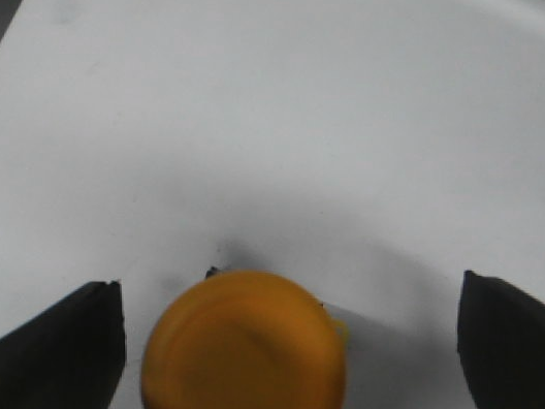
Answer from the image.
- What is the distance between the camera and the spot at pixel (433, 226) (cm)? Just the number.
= 17.5
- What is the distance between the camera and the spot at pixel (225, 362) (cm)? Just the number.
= 9.4
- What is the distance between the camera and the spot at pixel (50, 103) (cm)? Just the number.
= 17.8
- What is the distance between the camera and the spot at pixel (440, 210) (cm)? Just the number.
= 17.5
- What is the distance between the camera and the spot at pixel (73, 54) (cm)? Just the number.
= 18.0
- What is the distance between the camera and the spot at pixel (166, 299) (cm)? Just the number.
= 17.0
